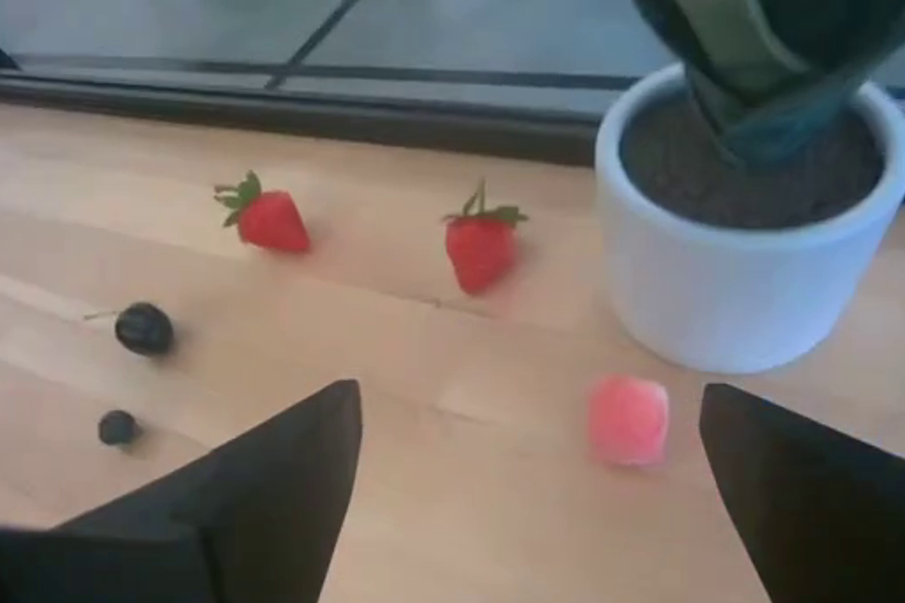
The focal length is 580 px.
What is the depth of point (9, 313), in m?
0.328
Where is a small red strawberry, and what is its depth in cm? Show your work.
Position in the image: (264, 211)
Opposite edges: (247, 241), (278, 191)
Span in the image = √((278 − 247)² + (241 − 191)²) = 59 px
Real span ≈ 3.0 cm
Distance = focal length × real span ÷ span in the image = 580 × 3.0 ÷ 59 = 29.5 cm
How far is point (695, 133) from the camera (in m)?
0.187
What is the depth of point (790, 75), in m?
0.132
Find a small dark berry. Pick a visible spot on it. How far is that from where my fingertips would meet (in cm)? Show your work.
Where the fingertips would meet: at (545, 416), depth ≈ 10.9 cm
Small dark berry: at (145, 333), depth ≈ 27.5 cm
Forward = object depth − fingertip depth = 27.5 − 10.9 = 16.6 cm
Right of the fingertips ≈ -17.5 cm
Down from the fingertips ≈ -1.1 cm
Distance = √(forward² + right² + down²) = √(16.6² + (-17.5)² + (-1.1)²) = 24.1 cm
